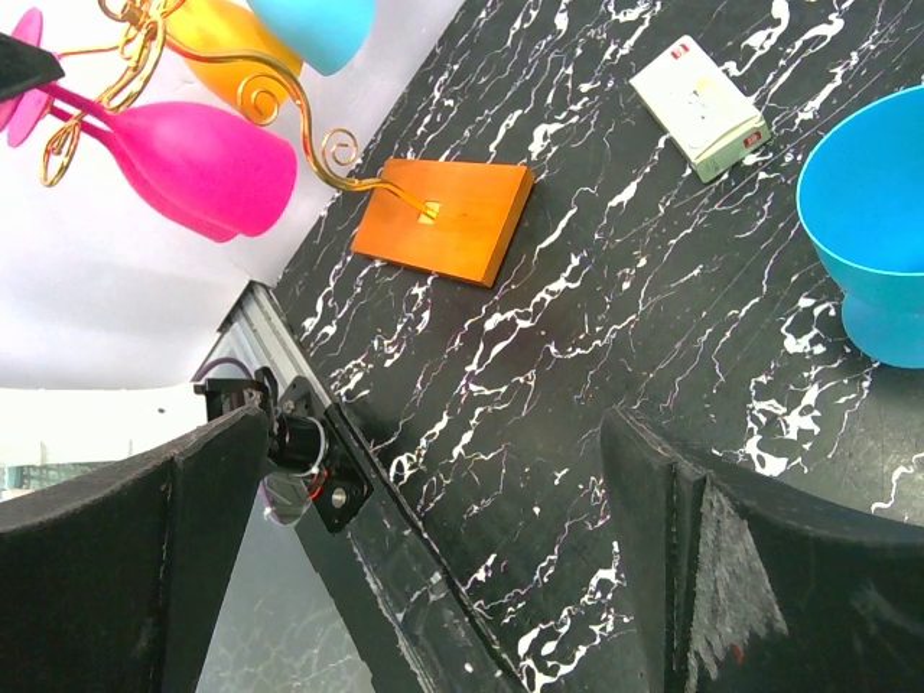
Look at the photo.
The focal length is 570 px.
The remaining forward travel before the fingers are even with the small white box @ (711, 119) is 313 mm.
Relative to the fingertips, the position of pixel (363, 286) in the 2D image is higher.
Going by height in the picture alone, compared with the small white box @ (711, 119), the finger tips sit lower.
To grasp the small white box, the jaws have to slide right.
